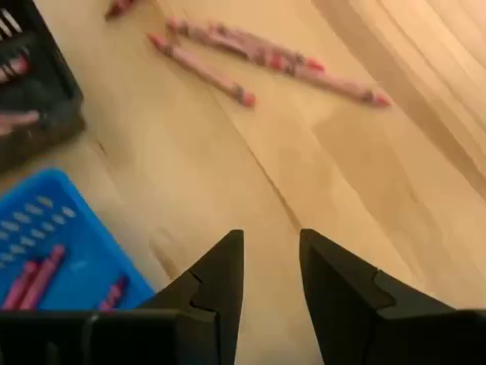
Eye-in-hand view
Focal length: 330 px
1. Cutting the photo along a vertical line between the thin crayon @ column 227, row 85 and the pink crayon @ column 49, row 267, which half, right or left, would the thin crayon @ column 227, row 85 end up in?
right
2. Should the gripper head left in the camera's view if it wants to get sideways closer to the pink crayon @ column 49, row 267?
yes
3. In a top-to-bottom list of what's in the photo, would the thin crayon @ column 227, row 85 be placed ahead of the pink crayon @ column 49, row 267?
yes
